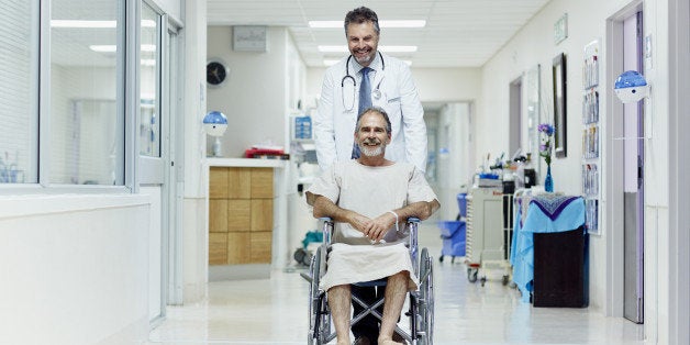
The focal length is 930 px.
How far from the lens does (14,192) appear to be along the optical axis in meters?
3.29

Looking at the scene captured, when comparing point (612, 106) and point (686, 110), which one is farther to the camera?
point (612, 106)

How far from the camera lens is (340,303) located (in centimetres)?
350

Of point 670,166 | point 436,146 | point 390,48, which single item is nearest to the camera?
point 670,166

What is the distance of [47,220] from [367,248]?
1196mm

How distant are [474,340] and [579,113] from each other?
267 centimetres

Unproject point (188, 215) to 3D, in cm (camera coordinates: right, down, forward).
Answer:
(-110, 31, 653)

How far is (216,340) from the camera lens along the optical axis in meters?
5.04

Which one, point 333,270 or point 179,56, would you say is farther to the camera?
point 179,56

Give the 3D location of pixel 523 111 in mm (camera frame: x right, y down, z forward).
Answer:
(1875, -640, 9758)

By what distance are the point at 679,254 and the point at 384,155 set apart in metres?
1.88

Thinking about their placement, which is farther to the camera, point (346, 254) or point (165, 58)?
point (165, 58)

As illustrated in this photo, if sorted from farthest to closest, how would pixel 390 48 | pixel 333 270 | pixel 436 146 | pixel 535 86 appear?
1. pixel 436 146
2. pixel 390 48
3. pixel 535 86
4. pixel 333 270

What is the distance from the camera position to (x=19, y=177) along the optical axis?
11.2 feet

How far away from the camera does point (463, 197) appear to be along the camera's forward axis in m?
9.88

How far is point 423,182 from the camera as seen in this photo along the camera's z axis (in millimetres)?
3873

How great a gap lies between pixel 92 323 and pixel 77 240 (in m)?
0.45

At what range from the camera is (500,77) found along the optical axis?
11.5 meters

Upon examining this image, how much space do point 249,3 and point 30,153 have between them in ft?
17.7

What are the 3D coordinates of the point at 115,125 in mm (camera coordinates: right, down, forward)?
(-1193, -243, 4840)

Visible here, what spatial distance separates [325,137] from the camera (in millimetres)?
4035

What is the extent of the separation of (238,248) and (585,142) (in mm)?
3237

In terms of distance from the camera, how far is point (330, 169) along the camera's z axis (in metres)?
3.84
